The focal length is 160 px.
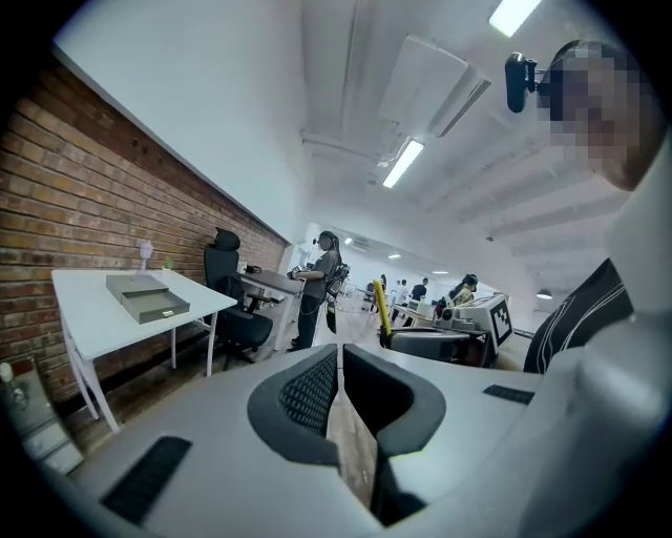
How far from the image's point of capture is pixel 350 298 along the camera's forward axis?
15.102ft

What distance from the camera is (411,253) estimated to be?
361.8 centimetres

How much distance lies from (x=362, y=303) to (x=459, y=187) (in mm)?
3773

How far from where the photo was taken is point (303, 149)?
207.5 centimetres

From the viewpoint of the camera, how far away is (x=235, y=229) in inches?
57.27

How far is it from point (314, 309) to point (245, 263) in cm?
94.6

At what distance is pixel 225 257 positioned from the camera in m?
1.136

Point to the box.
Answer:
[147,296]

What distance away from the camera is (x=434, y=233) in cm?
355.9

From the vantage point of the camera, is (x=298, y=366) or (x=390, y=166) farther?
(x=390, y=166)

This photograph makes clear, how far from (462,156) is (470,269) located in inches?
123.14

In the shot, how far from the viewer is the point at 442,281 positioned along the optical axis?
4.251 meters

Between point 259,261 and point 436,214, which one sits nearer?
point 259,261

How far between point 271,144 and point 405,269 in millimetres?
4293

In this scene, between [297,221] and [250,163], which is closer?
[250,163]

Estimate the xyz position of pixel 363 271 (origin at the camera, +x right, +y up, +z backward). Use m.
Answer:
(0.759, -0.109, -4.465)

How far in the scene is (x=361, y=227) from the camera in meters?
3.528

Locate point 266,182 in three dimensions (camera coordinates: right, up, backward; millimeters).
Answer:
(-754, 910, -1484)
